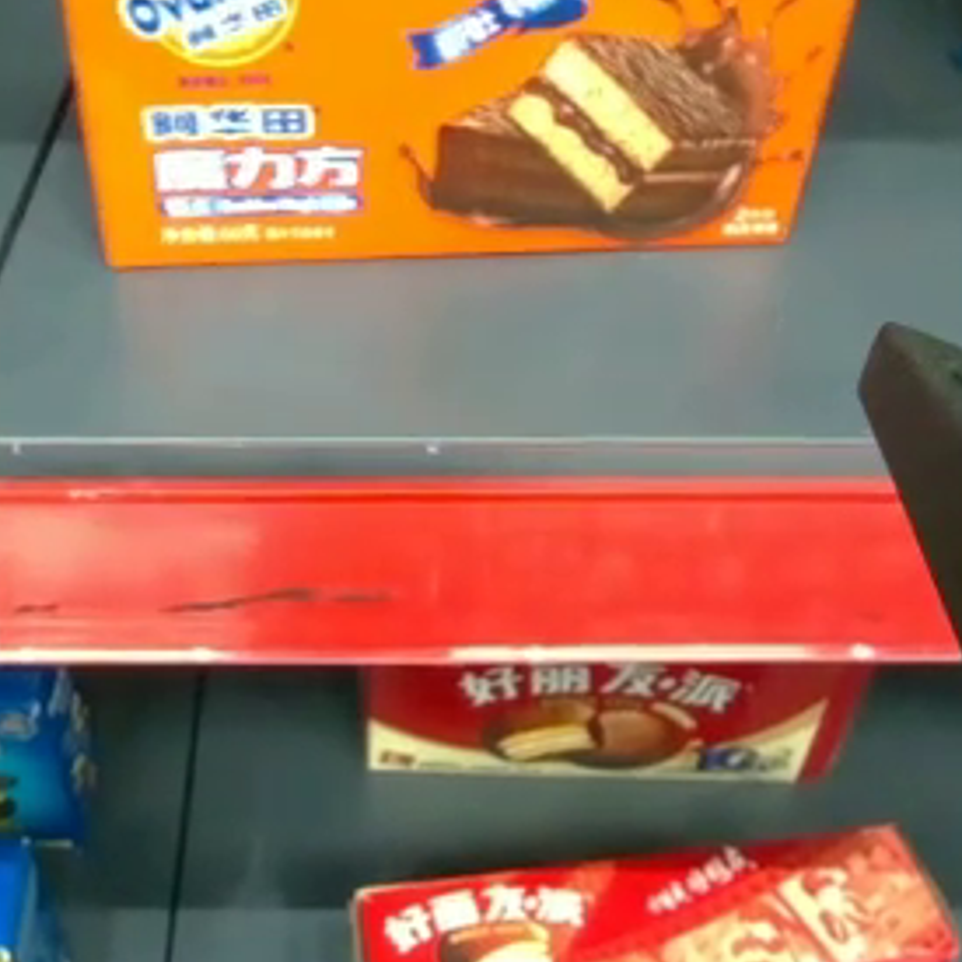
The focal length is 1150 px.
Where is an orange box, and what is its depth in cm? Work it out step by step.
Pixel: (453, 19)
Opposite edges: (71, 36), (847, 21)
Size in the image = √((847 - 71)² + (36 - 21)²) = 776 px
Actual size ≈ 21.2 cm
Depth = focal length × actual size / size in the image = 1150 × 21.2 / 776 = 31.4 cm
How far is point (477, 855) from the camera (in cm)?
56.9
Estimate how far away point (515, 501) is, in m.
0.257
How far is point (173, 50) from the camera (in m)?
0.304
